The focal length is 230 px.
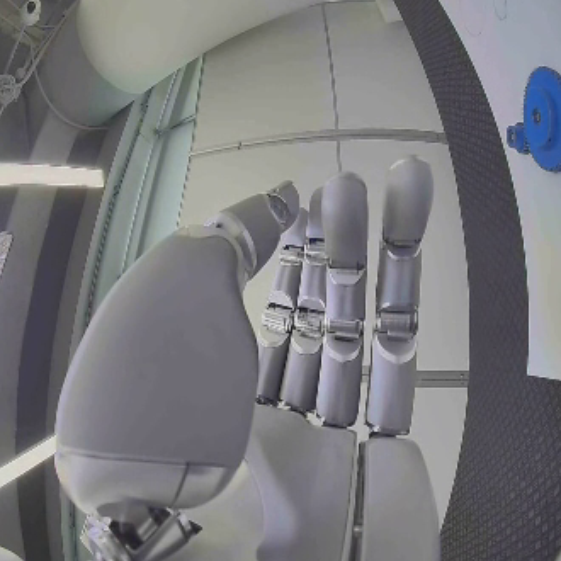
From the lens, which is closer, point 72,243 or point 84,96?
point 84,96

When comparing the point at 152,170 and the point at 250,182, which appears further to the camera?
the point at 152,170

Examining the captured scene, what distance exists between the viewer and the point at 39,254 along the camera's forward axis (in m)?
1.122

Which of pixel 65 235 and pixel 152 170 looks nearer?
pixel 65 235

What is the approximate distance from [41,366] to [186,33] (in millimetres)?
2184

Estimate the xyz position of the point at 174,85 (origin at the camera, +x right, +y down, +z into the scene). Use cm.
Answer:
(-102.9, -162.2, 187.3)

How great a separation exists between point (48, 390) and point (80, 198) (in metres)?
1.358

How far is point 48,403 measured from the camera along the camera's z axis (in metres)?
1.158

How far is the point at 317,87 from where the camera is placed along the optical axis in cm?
108.9

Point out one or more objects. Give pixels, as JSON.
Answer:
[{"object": "gear", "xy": [549, 116]}]

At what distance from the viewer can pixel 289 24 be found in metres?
1.176

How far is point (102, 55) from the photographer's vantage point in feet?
2.787

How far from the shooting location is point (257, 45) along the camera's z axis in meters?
1.220

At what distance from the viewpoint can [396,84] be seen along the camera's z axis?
3.232 ft

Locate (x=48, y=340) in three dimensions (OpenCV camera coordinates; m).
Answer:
(-1.800, 0.418, 1.196)

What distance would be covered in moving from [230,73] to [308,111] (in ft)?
2.005

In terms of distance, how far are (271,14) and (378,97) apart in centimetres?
65.7

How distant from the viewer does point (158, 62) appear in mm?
1033
